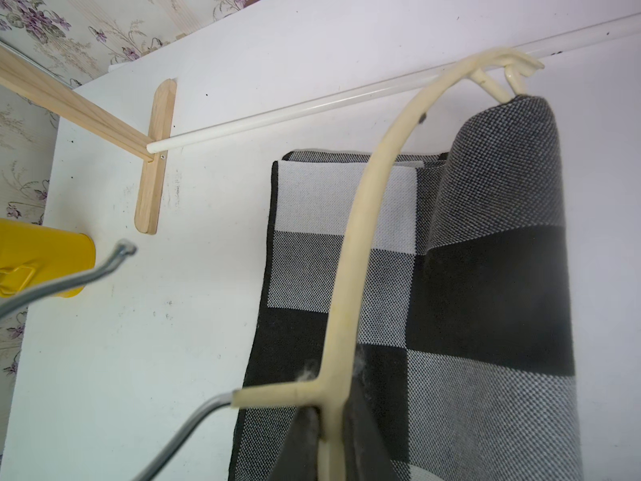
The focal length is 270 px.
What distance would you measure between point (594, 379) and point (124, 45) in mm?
756

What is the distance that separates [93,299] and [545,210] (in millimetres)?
523

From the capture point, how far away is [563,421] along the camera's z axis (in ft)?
0.396

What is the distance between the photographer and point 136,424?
33.2 cm

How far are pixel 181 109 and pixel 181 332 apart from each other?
301 mm

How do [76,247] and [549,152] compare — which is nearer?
[549,152]

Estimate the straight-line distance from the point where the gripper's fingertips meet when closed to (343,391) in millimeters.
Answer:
16

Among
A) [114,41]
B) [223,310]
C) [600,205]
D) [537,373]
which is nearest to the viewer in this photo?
[537,373]

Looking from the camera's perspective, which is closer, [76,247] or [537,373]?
[537,373]

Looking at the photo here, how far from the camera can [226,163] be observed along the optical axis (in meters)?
0.358

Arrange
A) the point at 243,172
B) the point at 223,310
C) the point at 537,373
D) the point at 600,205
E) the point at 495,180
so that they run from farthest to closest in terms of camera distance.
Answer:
1. the point at 243,172
2. the point at 223,310
3. the point at 600,205
4. the point at 495,180
5. the point at 537,373

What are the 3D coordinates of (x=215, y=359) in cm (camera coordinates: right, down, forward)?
(-11.4, 12.3, 30.5)

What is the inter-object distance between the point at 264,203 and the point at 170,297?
165mm

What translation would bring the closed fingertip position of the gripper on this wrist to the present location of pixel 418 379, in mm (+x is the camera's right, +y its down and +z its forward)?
(73, 54, 116)

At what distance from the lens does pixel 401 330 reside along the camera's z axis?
0.756 ft

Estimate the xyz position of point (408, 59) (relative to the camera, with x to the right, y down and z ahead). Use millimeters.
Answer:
(99, -187, 292)

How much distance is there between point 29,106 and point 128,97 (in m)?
0.237

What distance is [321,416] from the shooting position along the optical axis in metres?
0.079

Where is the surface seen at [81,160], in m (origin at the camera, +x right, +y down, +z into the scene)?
(-0.406, -0.128, 0.480)

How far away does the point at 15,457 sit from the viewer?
1.307ft

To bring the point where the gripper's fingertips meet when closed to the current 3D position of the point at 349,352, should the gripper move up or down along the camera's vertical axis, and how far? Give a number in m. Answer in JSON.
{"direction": "up", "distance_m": 0.017}

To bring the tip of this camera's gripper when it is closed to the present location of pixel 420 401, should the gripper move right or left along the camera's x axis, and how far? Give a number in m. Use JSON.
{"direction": "right", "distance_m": 0.073}

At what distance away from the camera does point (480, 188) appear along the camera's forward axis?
0.534 feet

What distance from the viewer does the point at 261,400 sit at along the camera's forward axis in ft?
0.309

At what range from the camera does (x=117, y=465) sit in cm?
33.1

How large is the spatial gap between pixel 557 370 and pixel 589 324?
0.352 ft

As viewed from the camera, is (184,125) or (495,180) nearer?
(495,180)
